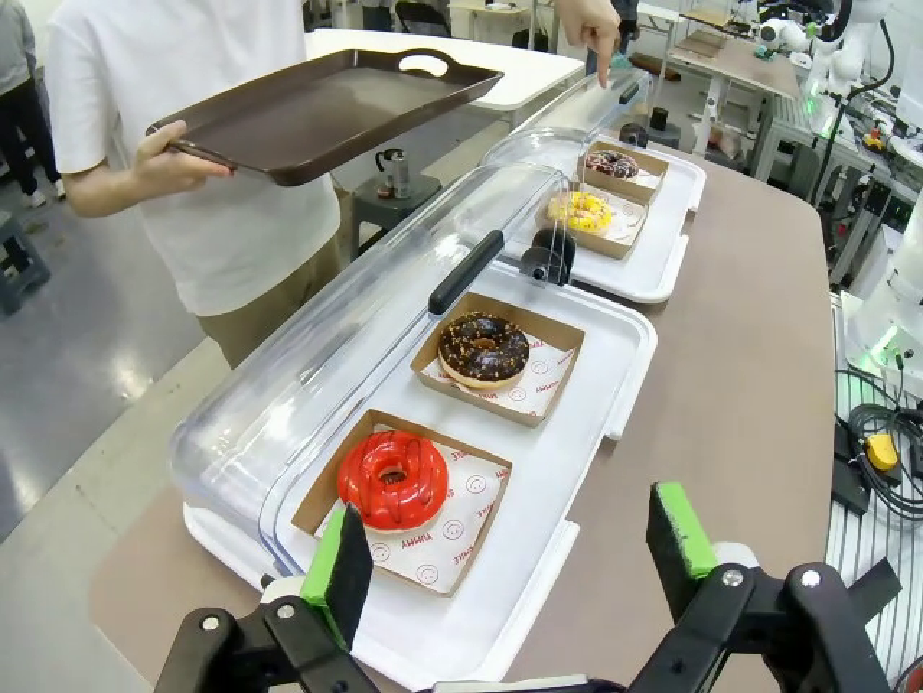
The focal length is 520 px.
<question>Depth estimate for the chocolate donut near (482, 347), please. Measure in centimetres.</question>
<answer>52.3 centimetres</answer>
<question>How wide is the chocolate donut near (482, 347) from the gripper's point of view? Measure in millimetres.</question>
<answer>91 millimetres</answer>
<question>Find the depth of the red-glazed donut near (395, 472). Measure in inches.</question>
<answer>16.9 inches</answer>
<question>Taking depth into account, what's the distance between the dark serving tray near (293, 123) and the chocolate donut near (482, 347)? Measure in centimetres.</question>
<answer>33.0 centimetres</answer>
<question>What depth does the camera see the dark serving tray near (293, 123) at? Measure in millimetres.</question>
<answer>534 millimetres</answer>
